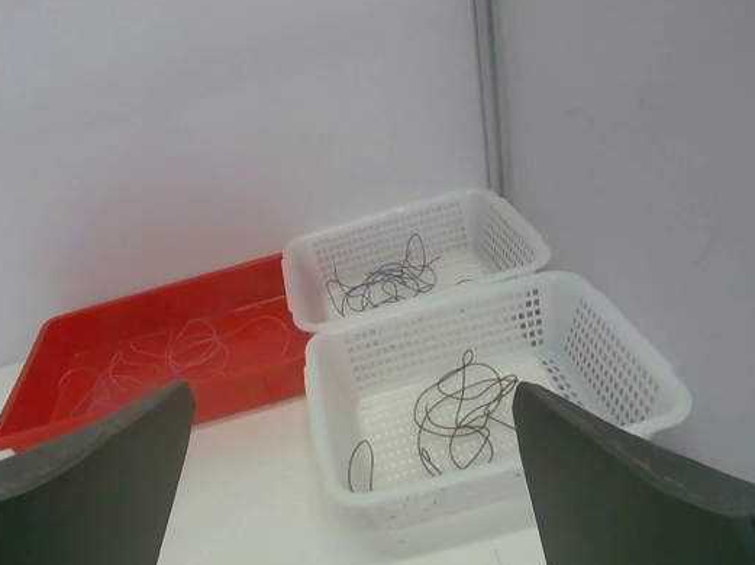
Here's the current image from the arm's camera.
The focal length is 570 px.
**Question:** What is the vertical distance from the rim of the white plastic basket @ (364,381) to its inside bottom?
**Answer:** about 10.2 cm

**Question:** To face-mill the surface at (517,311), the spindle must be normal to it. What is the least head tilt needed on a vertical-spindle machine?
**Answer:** about 79 deg

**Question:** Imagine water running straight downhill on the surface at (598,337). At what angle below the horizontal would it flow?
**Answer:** about 78 deg

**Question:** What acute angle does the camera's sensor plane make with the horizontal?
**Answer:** about 57 deg

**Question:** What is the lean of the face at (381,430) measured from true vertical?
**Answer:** about 89 deg

